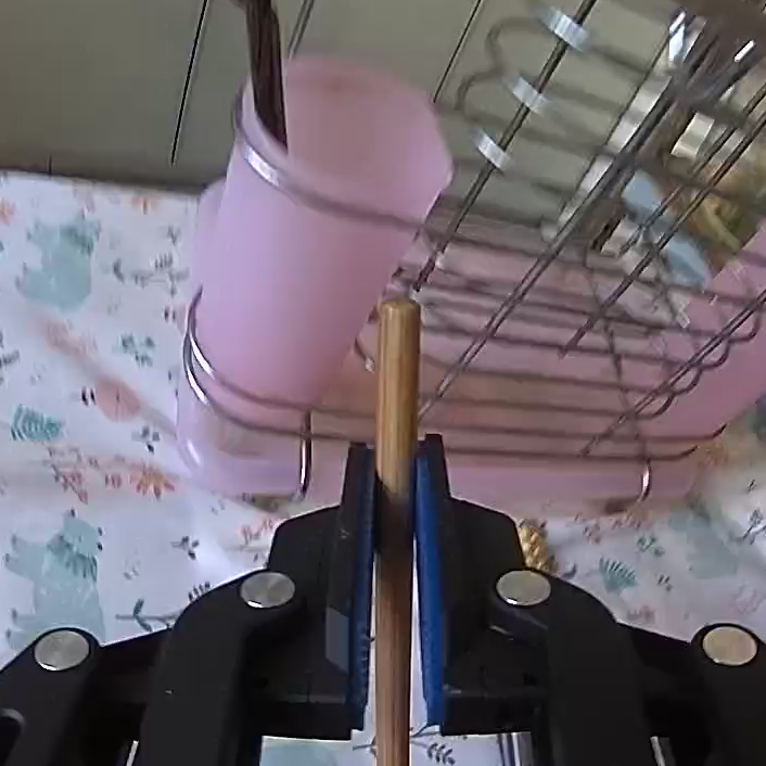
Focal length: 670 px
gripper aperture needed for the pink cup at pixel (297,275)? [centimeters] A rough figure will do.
6
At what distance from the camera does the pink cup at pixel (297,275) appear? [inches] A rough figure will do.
7
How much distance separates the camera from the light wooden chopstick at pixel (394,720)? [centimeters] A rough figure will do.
11
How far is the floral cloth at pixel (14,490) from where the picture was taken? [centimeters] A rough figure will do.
23
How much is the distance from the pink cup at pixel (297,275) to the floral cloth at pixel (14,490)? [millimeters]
152
